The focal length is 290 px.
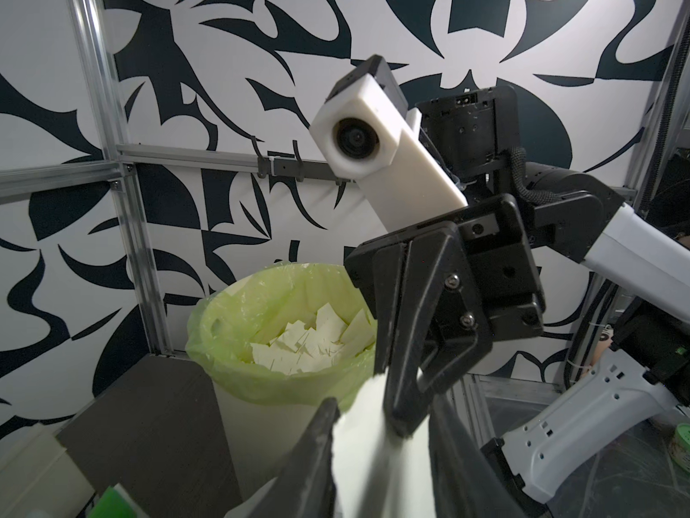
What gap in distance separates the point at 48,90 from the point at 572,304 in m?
1.048

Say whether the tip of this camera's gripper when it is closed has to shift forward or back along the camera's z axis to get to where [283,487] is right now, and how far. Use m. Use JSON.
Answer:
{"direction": "back", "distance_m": 0.032}

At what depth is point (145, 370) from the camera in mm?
741

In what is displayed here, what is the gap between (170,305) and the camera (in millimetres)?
793

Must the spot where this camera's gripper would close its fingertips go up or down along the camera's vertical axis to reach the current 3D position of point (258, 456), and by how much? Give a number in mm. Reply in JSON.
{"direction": "down", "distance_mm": 175}

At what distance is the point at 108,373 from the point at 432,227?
84.5 cm

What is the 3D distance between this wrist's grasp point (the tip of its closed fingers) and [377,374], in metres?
0.014

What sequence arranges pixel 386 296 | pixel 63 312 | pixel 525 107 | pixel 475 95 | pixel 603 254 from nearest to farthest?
1. pixel 386 296
2. pixel 475 95
3. pixel 603 254
4. pixel 525 107
5. pixel 63 312

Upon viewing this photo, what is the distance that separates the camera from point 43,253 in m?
0.572

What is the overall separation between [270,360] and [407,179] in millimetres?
382

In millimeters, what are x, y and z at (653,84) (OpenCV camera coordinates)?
(520, -275, 417)

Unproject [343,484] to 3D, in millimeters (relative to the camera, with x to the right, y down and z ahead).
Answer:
(0, 57, 81)

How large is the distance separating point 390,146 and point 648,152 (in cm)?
60.4

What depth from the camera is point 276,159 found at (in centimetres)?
57.2

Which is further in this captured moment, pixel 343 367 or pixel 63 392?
pixel 63 392

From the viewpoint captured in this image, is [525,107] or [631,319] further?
[525,107]

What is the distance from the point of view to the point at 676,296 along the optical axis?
229 millimetres

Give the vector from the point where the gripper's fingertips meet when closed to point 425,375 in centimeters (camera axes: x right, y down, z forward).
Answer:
(2.4, 0.0, 2.8)

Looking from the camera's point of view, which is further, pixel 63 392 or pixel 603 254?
pixel 63 392

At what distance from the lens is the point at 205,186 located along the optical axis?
660 millimetres

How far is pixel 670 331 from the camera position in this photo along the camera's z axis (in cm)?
25.5

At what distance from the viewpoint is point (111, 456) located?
56.2 cm

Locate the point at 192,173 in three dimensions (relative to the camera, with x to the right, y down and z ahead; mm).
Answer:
(-319, -172, 655)

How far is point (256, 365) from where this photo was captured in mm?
316

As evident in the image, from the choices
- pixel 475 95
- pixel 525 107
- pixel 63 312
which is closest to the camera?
pixel 475 95

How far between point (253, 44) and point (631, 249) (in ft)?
2.052

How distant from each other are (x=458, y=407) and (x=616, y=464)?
291 mm
